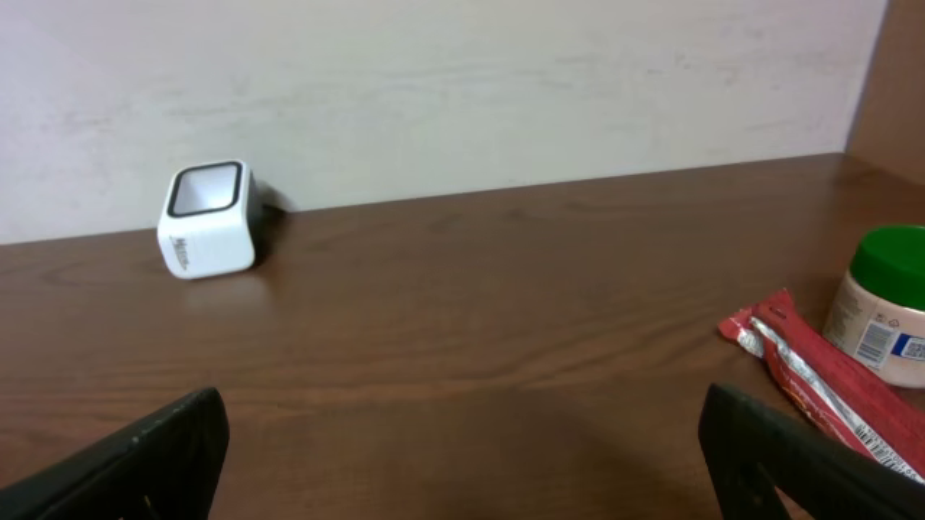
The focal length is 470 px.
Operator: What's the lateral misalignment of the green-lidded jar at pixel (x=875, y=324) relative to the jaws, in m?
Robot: Best guess: 0.255 m right.
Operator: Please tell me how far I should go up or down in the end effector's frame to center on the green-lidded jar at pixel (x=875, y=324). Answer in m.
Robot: The gripper should go 0.084 m down.
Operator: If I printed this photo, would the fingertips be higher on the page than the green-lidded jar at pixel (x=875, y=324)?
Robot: No.
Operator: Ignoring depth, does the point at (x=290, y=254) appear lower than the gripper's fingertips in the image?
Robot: No.
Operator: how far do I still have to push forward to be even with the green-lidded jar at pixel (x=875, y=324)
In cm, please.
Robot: That'd be 17.3 cm.
